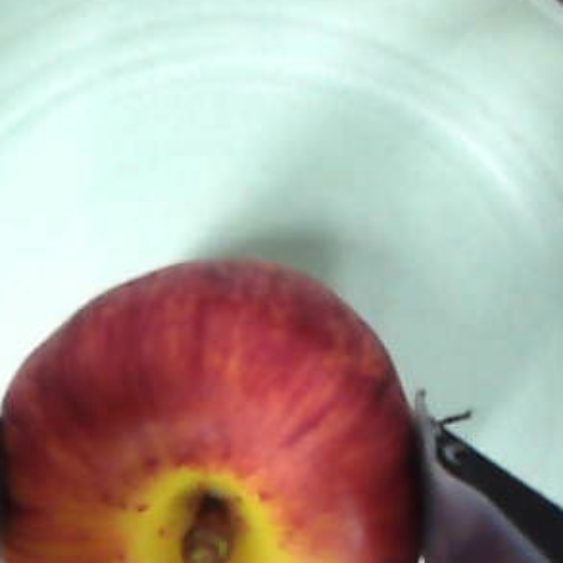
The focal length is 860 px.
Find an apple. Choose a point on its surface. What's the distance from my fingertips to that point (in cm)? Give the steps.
Where the fingertips would meet: pixel (214, 443), depth ≈ 13.4 cm
Apple: pixel (210, 462), depth ≈ 11.3 cm
Forward = object depth - fingertip depth = 11.3 - 13.4 = -2.1 cm
Right of the fingertips ≈ 0.0 cm
Down from the fingertips ≈ -0.2 cm
Total distance = sqrt(forward^2 + right^2 + down^2) = sqrt((-2.1)^2 + 0.0^2 + (-0.2)^2) = 2.1 cm
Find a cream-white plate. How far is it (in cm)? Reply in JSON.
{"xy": [308, 85], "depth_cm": 18.9}
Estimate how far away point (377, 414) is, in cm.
11.8
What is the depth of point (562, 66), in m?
0.170
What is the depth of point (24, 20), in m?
0.180
